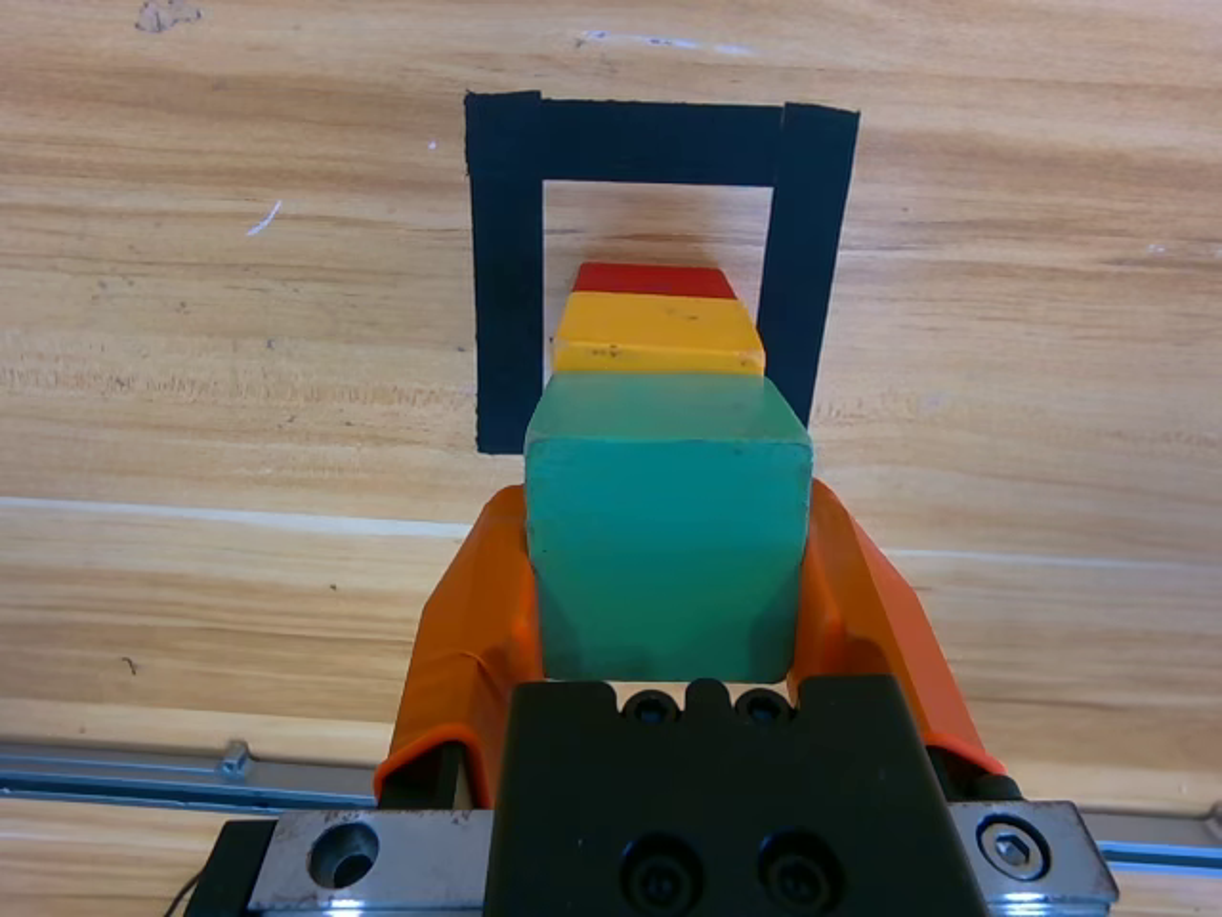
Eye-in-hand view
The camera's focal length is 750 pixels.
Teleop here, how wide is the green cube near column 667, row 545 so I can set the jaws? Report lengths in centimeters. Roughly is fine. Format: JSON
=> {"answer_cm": 4}
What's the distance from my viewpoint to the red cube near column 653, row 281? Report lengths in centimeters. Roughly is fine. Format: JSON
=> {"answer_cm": 19}
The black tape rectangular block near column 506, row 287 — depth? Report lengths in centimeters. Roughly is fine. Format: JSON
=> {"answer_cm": 22}
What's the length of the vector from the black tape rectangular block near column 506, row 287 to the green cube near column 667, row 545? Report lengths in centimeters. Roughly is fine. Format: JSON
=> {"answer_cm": 13}
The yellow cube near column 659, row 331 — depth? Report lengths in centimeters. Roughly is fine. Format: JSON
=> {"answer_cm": 15}
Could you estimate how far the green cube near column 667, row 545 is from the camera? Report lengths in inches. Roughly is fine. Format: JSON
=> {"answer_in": 4}
